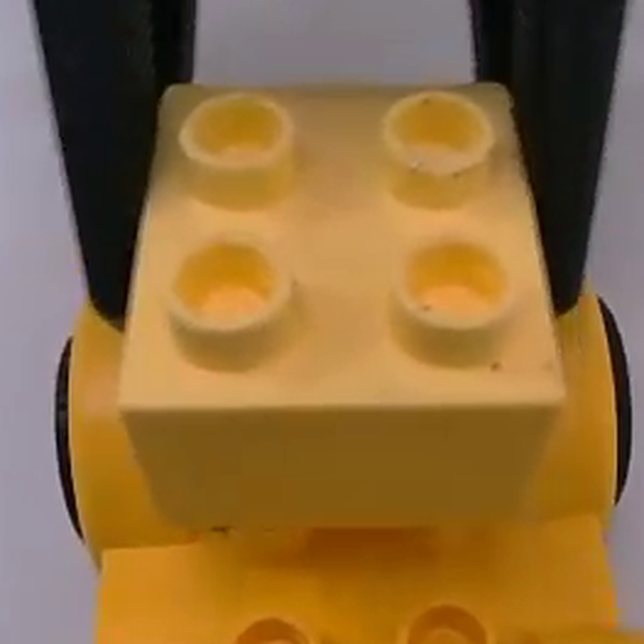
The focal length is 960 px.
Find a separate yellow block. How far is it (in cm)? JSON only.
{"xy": [344, 348], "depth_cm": 7.0}
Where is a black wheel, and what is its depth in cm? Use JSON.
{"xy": [59, 393], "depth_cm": 9.8}
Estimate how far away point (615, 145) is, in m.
0.163
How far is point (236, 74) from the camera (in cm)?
17.8
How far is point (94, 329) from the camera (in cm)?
9.3
